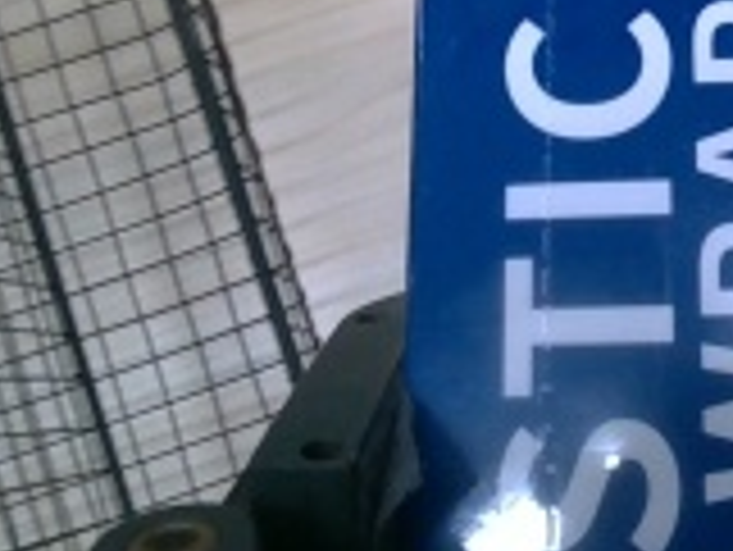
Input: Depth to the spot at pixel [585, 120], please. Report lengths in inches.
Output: 3.3 in.
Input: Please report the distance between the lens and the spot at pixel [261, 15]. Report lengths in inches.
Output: 13.5 in.
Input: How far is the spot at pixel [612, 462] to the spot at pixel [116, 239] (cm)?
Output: 28.4 cm.
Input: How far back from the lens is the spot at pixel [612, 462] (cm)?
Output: 7.5 cm.
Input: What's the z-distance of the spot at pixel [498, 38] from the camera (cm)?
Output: 8.8 cm.
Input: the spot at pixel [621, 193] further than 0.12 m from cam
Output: No.
